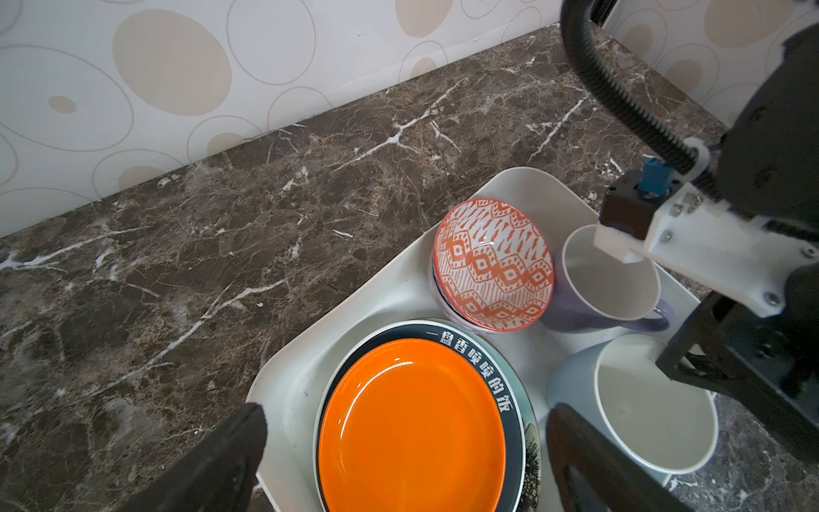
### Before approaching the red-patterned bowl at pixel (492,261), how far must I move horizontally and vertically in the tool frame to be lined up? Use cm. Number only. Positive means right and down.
9.5, 5.5

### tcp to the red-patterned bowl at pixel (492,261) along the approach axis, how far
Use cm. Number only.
20.9

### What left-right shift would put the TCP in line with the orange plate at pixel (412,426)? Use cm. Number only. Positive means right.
0.7

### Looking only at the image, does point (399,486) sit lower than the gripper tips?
yes

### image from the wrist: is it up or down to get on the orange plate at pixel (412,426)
down

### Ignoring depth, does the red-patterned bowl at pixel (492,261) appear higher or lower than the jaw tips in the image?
higher

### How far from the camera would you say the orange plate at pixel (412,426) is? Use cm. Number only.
24.5

